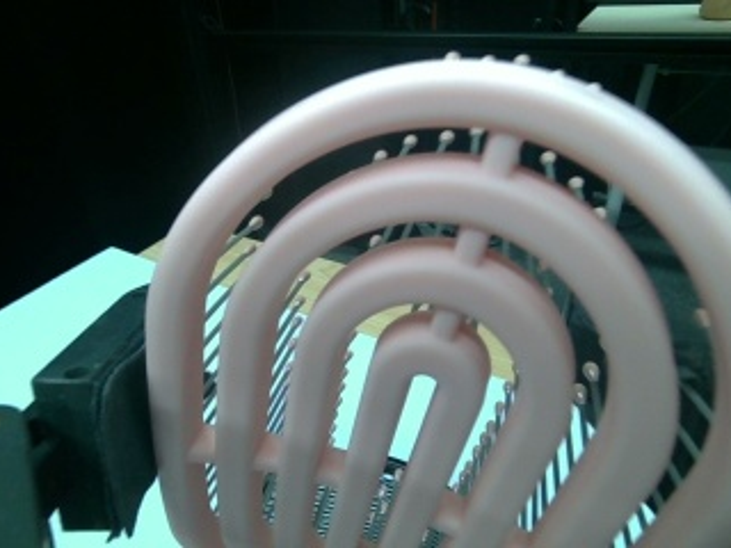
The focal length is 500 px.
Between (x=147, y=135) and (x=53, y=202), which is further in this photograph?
(x=147, y=135)

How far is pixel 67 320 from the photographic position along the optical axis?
38.6cm

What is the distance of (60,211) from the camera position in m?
1.10

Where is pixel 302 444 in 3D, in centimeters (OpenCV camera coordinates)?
(-1.0, 2.6, 7.6)

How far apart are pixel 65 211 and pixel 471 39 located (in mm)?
952

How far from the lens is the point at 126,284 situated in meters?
0.43

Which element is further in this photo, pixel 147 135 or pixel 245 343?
pixel 147 135

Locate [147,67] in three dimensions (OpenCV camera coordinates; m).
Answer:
(-0.536, -0.508, 1.183)

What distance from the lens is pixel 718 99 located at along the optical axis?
1.34 metres

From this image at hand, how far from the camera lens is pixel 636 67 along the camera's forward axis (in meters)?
1.32

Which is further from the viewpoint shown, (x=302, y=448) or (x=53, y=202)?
(x=53, y=202)

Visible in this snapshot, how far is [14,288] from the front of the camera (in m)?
1.05

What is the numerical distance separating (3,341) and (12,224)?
82.2 centimetres

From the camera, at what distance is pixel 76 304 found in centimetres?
40.5

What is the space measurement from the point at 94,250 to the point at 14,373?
0.97 m

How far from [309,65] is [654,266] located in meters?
1.15

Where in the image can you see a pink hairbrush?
(474,309)

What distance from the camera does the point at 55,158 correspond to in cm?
106.1
